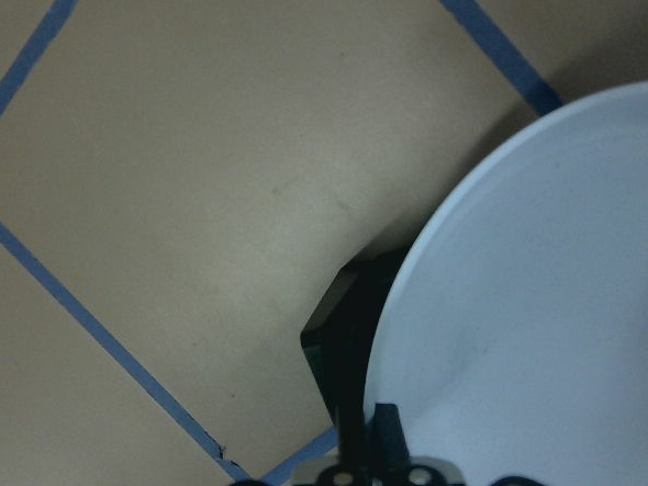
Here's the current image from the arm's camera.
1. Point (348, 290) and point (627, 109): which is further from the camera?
Point (348, 290)
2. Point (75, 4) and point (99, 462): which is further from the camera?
Point (99, 462)
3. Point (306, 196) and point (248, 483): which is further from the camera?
Point (306, 196)
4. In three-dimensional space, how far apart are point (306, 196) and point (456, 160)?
6.6 centimeters
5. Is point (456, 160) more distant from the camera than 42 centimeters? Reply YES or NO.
NO
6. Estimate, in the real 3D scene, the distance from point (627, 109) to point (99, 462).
31.3 centimeters
